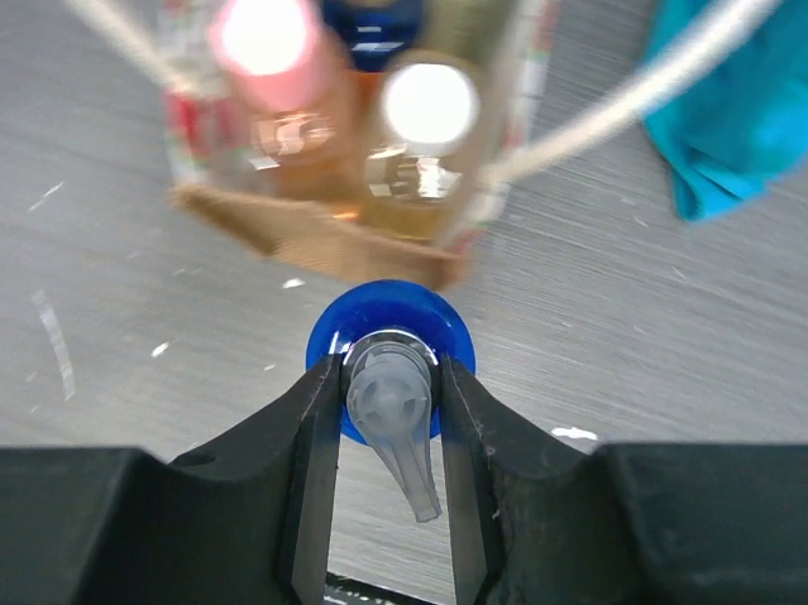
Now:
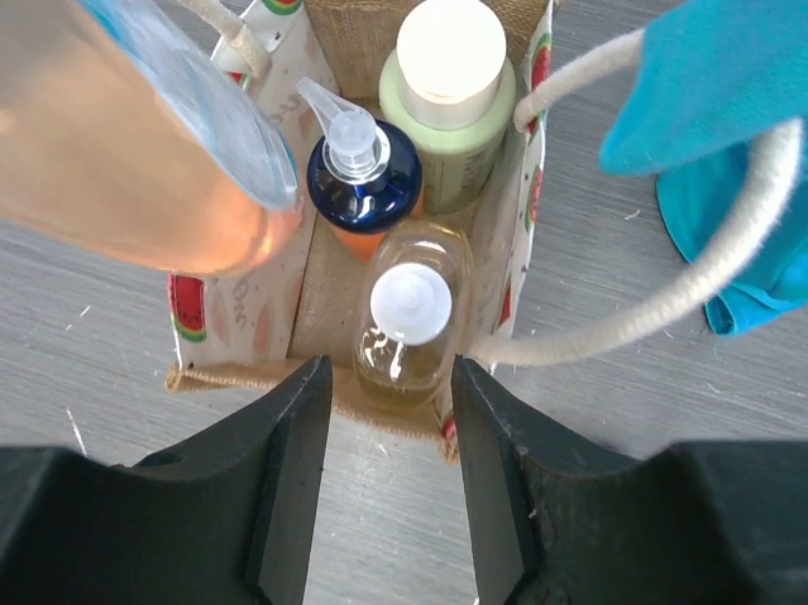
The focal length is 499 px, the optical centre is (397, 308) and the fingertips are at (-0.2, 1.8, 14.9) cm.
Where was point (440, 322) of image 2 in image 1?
[460, 120]
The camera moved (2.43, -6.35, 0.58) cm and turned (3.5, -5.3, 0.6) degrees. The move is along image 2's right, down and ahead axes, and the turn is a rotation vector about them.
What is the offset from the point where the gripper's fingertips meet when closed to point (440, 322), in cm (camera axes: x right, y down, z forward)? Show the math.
In image 1: (460, 120)
Lens distortion: small
Without the rotation = (460, 120) rotated by (-3.5, 5.3, -0.6) degrees = (504, 151)
Disparity in y = 151 - 322 = -171 px
Pixels from centre = 151 - 308 = -157 px
Depth = (focal length * move down - pixels from centre * move ahead) / disparity = (499 * (-6.35) - (-157) * 0.58) / (-171) = (-3168.65 - (-91.06)) / (-171) = -3077.59 / (-171) = 18.0 cm
Right of the camera = (x - centre x) * depth / focal length = (440 - 397) * 18.0 / 499 = 1.6 cm
Down from the camera = (y - centre y) * depth / focal length = (322 - 308) * 18.0 / 499 = 0.5 cm
Offset = (right, down, depth) - fingertips = (1.6, 0.5, 18.0) - (-0.2, 1.8, 14.9) = (1.8, -1.3, 3.1) cm
Would closing now pinch that exact spot? no
